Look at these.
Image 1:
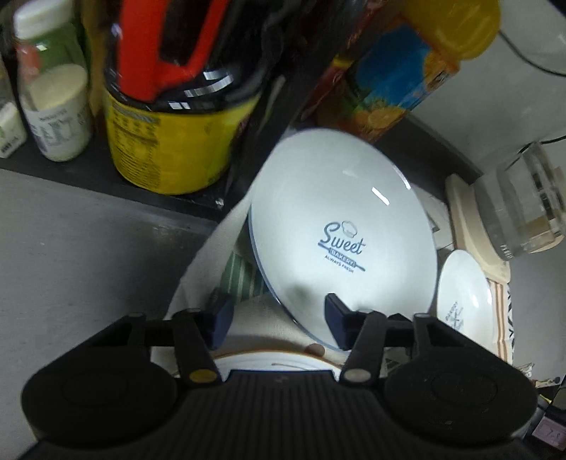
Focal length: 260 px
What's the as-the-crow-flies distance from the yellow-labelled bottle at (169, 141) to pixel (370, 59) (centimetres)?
19.3

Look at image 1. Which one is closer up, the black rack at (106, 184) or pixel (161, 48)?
pixel (161, 48)

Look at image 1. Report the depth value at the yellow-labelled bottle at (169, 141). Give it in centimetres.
11.8

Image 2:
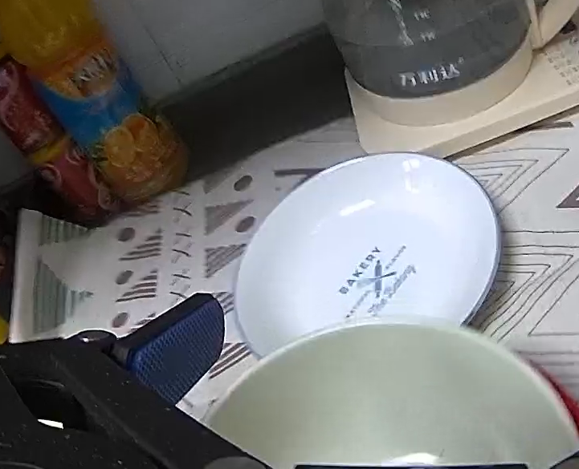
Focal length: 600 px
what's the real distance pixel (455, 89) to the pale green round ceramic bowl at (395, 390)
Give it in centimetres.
22.1

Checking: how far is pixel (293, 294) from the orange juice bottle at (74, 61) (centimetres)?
25.1

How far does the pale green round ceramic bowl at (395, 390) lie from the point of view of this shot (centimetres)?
24.3

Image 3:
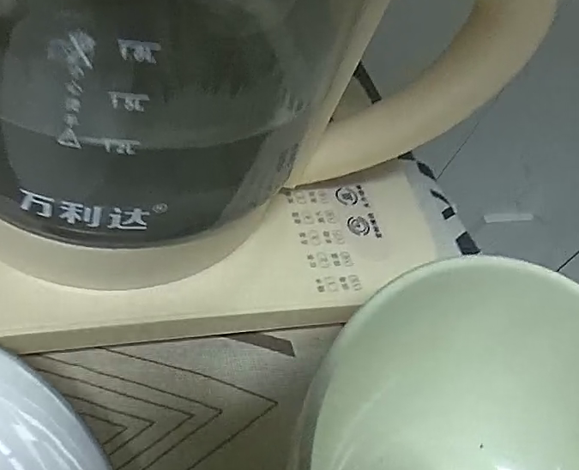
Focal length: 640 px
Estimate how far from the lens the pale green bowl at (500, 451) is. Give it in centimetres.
20.1

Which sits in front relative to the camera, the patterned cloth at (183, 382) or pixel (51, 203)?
pixel (51, 203)

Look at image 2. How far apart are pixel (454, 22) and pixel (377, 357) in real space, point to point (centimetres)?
21.9

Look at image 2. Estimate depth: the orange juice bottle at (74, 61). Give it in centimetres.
44.0

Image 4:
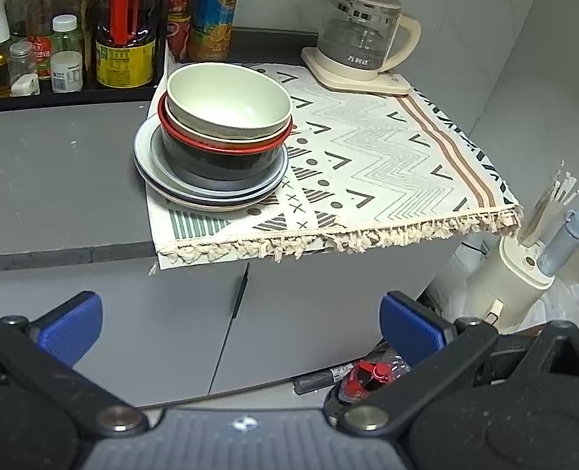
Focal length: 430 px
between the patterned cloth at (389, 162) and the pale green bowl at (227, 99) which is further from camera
patterned cloth

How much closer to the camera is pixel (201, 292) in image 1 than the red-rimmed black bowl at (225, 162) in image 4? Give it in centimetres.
30.3

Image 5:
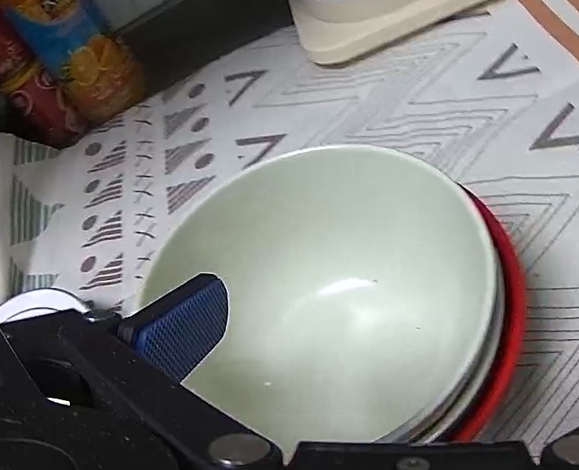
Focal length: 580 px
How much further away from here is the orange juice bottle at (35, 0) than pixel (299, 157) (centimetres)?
18.4

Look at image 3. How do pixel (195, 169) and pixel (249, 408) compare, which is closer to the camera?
pixel (195, 169)

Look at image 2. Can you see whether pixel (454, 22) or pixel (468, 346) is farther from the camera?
pixel (454, 22)

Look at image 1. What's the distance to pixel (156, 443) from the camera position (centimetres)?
3.5

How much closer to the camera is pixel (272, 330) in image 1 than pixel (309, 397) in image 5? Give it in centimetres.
6.9

